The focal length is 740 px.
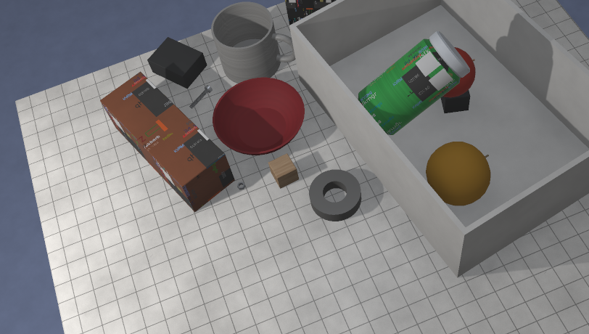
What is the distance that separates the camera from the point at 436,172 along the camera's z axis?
909 millimetres

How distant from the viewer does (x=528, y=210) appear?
86.4cm

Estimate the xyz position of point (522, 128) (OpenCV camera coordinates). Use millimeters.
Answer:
(312, -52, 1003)

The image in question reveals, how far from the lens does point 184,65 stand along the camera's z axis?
43.25 inches

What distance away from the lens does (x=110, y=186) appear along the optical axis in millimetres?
1040

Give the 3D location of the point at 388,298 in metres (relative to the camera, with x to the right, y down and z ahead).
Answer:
(0.116, 0.162, 0.904)

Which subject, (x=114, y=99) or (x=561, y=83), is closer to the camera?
(x=561, y=83)

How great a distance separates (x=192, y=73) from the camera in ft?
3.637

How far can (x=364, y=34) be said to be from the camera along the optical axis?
108.9cm

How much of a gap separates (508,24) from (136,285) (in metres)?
0.605

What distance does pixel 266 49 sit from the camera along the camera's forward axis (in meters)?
1.056

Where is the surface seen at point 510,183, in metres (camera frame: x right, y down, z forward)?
(0.283, 0.021, 0.962)

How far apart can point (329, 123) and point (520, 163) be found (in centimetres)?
26.8

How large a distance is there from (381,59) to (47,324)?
1.042 m

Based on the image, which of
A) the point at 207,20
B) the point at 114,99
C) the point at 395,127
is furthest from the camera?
the point at 207,20

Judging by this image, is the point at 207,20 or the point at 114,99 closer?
the point at 114,99

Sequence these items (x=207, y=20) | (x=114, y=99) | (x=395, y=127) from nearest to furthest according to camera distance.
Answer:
(x=395, y=127) < (x=114, y=99) < (x=207, y=20)

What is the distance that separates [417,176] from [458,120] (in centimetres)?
20.6

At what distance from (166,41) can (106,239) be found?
0.324 meters

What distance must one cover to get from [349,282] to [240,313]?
0.464 ft

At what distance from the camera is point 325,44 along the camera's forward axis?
1.057 m

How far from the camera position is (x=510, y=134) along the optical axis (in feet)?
3.283
